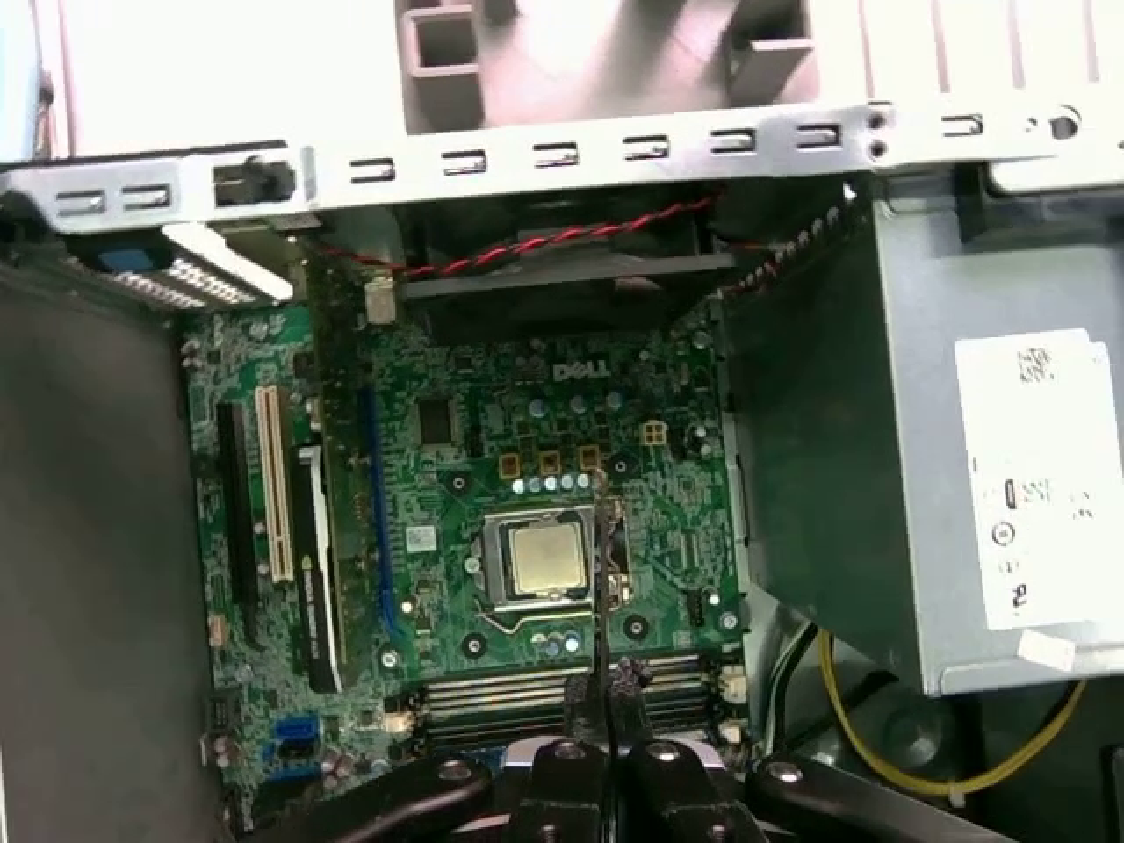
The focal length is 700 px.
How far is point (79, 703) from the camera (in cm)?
21.2
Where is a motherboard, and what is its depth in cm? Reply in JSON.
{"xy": [418, 501], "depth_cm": 32.0}
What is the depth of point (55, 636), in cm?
20.1
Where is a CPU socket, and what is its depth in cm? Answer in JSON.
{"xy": [536, 548], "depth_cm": 31.5}
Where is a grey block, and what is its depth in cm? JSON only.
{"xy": [443, 69], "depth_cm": 29.5}
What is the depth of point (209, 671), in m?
0.310
